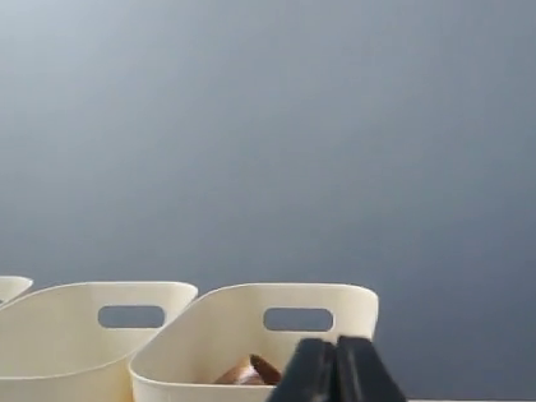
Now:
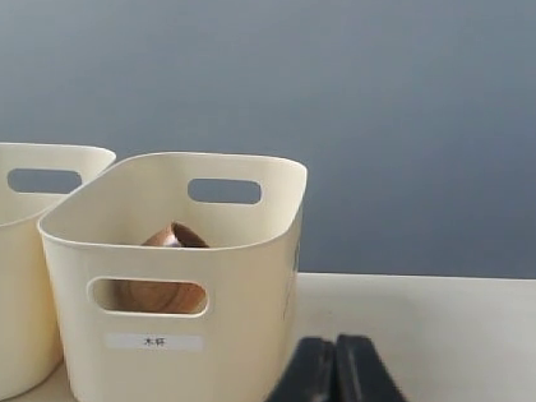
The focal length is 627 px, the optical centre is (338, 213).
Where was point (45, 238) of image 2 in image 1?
[134, 378]
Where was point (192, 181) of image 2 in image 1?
[267, 311]
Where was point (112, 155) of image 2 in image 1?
[194, 289]
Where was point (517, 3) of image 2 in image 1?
out of view
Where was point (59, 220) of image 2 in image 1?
[147, 359]
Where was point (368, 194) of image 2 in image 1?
[438, 313]
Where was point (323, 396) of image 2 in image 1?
on the gripper
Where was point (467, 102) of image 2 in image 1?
[532, 218]
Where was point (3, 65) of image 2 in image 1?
[95, 208]
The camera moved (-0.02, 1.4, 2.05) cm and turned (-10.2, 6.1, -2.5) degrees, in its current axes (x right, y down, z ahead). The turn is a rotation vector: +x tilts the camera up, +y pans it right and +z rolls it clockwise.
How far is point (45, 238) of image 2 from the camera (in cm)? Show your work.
Match in image 1: (134, 378)
Lens distortion: small
Without the rotation = (134, 378) rotated by (10.2, -6.1, 2.5) degrees = (60, 257)
Shift in y = 257 - 238 = 19 px
Pixels from centre = 257 - 213 = 44 px
Depth = (focal length * move down - pixels from centre * move ahead) / shift = (627 * 1.4 - 44 * 2.05) / 19 = (877.8 - 90.2) / 19 = 787.6 / 19 = 41.5 cm
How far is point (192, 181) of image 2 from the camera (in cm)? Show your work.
Match in image 1: (267, 311)
Lens distortion: small
Without the rotation = (267, 311) rotated by (10.2, -6.1, 2.5) degrees = (198, 195)
Shift in y = 195 - 181 = 14 px
Pixels from centre = 195 - 213 = -18 px
Depth = (focal length * move down - pixels from centre * move ahead) / shift = (627 * 1.4 - (-18) * 2.05) / 14 = (877.8 - (-36.9)) / 14 = 914.7 / 14 = 65.3 cm
